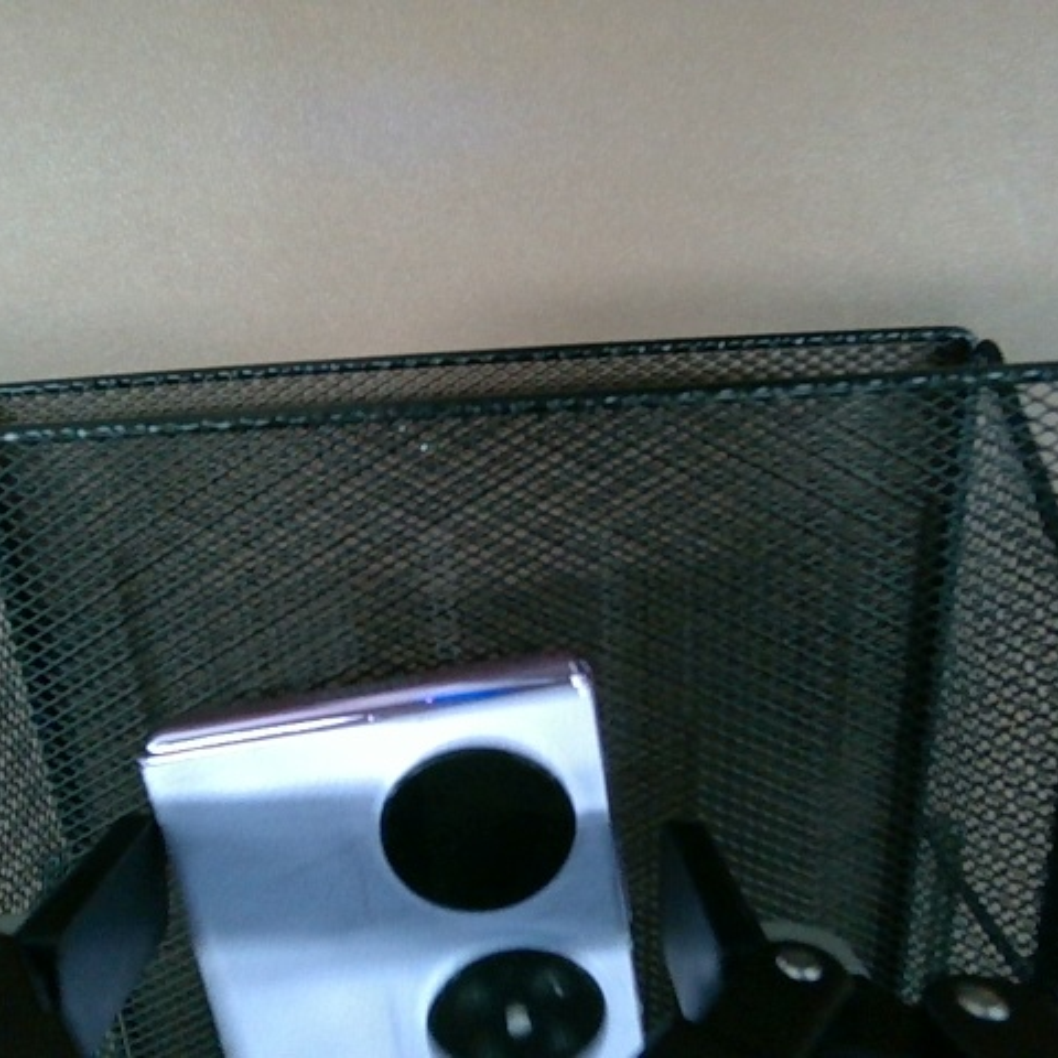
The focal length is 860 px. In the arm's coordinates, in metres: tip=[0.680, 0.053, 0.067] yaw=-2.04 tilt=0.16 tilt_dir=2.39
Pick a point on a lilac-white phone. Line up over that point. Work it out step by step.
Lilac-white phone: at (386, 884)
Where the gripper would land: (421, 842)
Gap right in the picture: about -0.002 m
Gap up in the picture: about 0.009 m, after correcting for the viewing angle (in raw pixels, the point is below the landing spot)
Picture right, in the arm's axes = (cos(yaw), sin(yaw)) = (cos(-2.04), sin(-2.04)) = (-0.452, -0.892)
Picture up, in the arm's axes = (-sin(yaw), cos(yaw)) = (0.892, -0.452)
Move = gap right * picture right + gap up * picture up = -0.002 * (-0.452, -0.892) + 0.009 * (0.892, -0.452) = (0.009, -0.002) m
New position = tip + move = (0.680, 0.053) + (0.009, -0.002) = (0.689, 0.051) m
Length of the move = sqrt(0.009^2 + (-0.002)^2) = 0.009 m
Lined up before the move (within 0.02 m)? 0.009 < 0.02, so yes
